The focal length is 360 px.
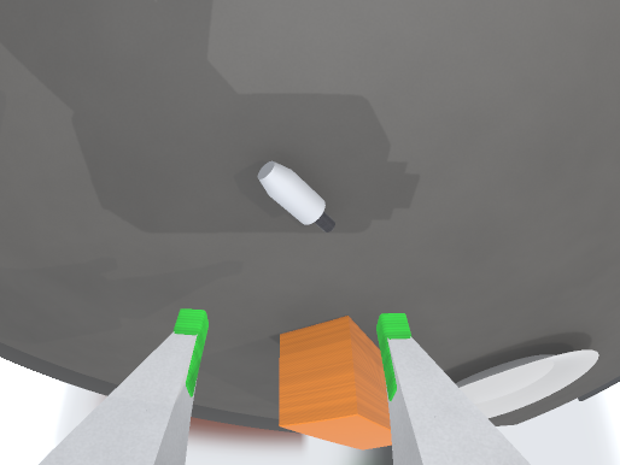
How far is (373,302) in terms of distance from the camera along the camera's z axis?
18.7 centimetres

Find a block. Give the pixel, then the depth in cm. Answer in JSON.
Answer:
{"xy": [334, 386], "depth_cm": 17.1}

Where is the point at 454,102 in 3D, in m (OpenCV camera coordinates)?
(0.046, -0.041, 0.103)

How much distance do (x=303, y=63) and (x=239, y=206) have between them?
0.197 feet

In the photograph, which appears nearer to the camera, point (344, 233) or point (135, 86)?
point (135, 86)

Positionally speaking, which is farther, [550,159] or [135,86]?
[550,159]

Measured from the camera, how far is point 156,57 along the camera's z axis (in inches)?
3.43

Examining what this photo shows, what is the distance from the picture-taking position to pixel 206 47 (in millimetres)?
87

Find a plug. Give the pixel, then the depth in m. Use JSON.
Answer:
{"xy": [294, 195], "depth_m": 0.115}

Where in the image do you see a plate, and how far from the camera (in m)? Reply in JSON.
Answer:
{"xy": [525, 381], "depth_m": 0.336}

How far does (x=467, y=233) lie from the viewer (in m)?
0.149

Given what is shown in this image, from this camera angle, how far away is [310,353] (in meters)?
0.190

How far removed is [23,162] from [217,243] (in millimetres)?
90

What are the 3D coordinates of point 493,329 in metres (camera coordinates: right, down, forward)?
(0.132, 0.068, 0.226)

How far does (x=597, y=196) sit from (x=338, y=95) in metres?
0.137

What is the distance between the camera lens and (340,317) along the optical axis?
0.196 metres

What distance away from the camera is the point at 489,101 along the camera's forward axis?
10.2cm

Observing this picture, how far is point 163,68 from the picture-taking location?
90 millimetres

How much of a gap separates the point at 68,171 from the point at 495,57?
15.3 centimetres
